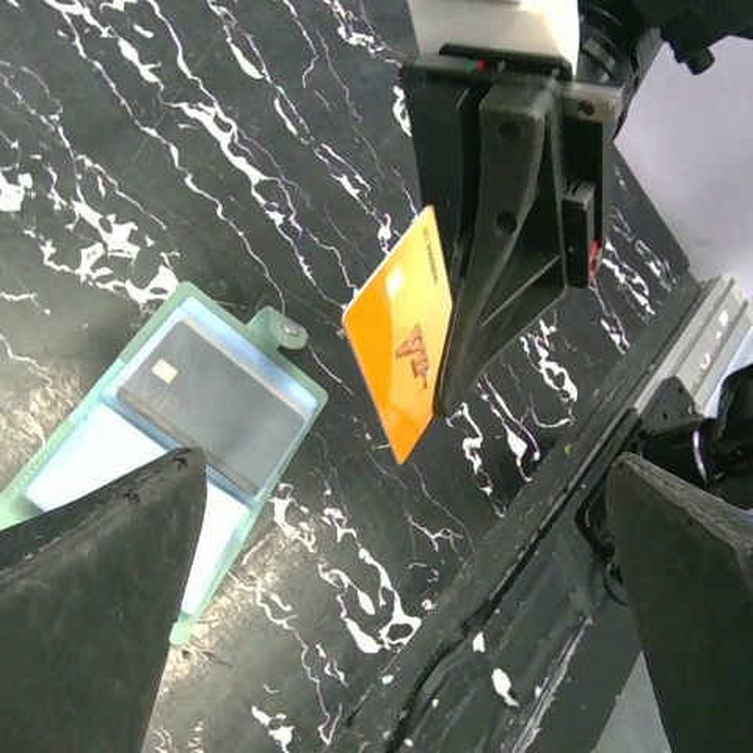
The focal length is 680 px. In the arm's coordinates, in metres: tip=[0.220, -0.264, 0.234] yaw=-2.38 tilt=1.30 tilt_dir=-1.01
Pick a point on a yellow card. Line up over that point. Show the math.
Yellow card: at (396, 314)
Going straight down, the gripper lands at: (135, 555)
Error right in the image: about 0.028 m
Error up in the image: about 0.063 m
Image right, in the arm's axes = (cos(yaw), sin(yaw)) = (cos(-2.38), sin(-2.38)) = (-0.724, -0.690)
Image up, in the arm's axes = (-sin(yaw), cos(yaw)) = (0.690, -0.724)
Move = error right * image right + error up * image up = 0.028 * (-0.724, -0.690) + 0.063 * (0.690, -0.724) = (0.023, -0.065) m
Goal = tip + move = (0.220, -0.264) + (0.023, -0.065) = (0.243, -0.329) m
Length of the move = sqrt(0.023^2 + (-0.065)^2) = 0.069 m
Lined up to begin with (within 0.02 m)? 0.069 >= 0.02, so no
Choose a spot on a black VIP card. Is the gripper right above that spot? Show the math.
Black VIP card: at (193, 391)
Going straight down, the gripper lands at: (135, 555)
Error right in the image: about 0.014 m
Error up in the image: about 0.082 m
Image right, in the arm's axes = (cos(yaw), sin(yaw)) = (cos(-2.38), sin(-2.38)) = (-0.724, -0.690)
Image up, in the arm's axes = (-sin(yaw), cos(yaw)) = (0.690, -0.724)
Move = error right * image right + error up * image up = 0.014 * (-0.724, -0.690) + 0.082 * (0.690, -0.724) = (0.046, -0.069) m
Goal = tip + move = (0.220, -0.264) + (0.046, -0.069) = (0.266, -0.333) m
Length of the move = sqrt(0.046^2 + (-0.069)^2) = 0.083 m
Lined up (within 0.02 m)? 0.083 >= 0.02, so no
